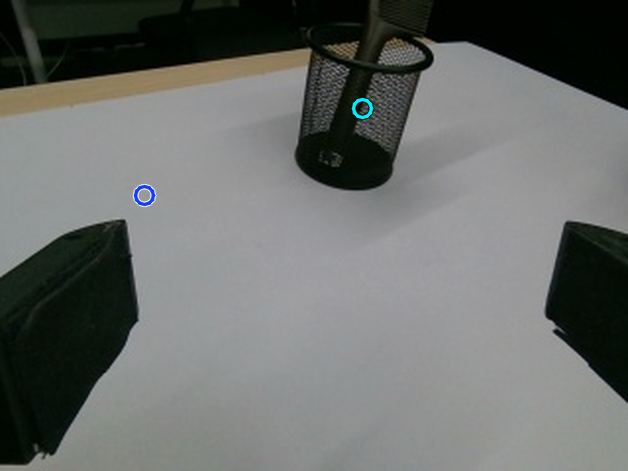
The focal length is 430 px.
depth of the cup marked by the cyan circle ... 0.290m
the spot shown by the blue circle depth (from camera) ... 0.296m
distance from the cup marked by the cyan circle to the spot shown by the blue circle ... 0.162m
